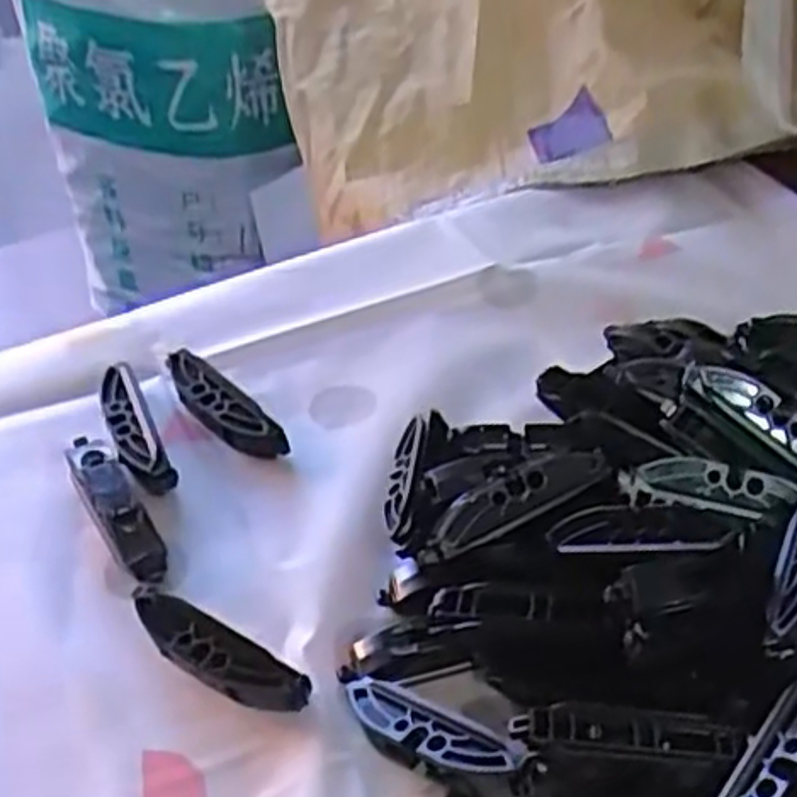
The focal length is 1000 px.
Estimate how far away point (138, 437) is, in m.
0.438
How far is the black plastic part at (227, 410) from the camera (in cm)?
46.3
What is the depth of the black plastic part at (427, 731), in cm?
34.0
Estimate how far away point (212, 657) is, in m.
0.357
